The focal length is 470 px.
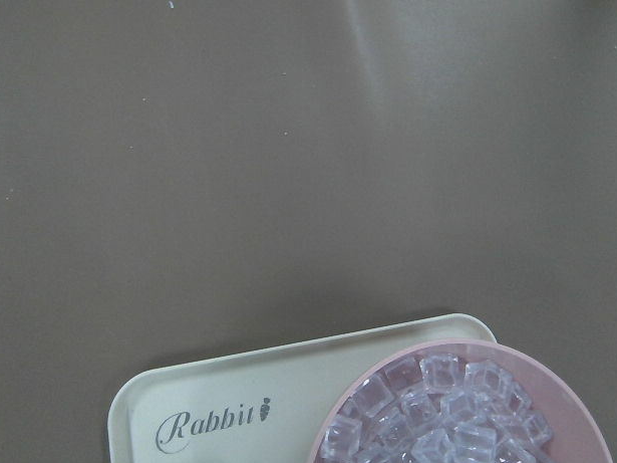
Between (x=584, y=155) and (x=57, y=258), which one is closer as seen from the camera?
(x=57, y=258)

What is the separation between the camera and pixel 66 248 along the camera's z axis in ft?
1.215

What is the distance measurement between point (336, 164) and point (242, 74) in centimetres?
11.7

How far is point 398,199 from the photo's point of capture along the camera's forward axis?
1.366ft

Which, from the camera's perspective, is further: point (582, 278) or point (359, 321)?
point (582, 278)

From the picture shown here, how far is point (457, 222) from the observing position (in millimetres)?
419

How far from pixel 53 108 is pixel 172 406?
0.263m

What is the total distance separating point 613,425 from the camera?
1.306 feet

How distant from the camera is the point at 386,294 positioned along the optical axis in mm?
397

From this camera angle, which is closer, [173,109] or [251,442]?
[251,442]

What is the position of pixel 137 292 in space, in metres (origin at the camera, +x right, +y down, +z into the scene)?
(-0.135, 0.049, 0.371)

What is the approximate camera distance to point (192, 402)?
1.171 ft

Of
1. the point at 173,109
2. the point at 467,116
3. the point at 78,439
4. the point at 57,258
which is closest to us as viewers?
the point at 78,439

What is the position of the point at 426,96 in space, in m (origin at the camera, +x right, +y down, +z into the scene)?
(0.112, -0.127, 0.441)

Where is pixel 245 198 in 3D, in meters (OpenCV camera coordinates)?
(-0.054, -0.028, 0.399)

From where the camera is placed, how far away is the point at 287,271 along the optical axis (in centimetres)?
39.0

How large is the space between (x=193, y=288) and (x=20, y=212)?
0.489 ft

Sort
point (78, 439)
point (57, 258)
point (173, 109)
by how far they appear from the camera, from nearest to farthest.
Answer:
point (78, 439) < point (57, 258) < point (173, 109)

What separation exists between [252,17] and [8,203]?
0.264m

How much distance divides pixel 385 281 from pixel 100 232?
23.8cm

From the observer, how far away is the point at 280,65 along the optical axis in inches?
16.84

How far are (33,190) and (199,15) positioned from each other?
21.0 centimetres

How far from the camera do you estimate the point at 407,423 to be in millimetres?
314
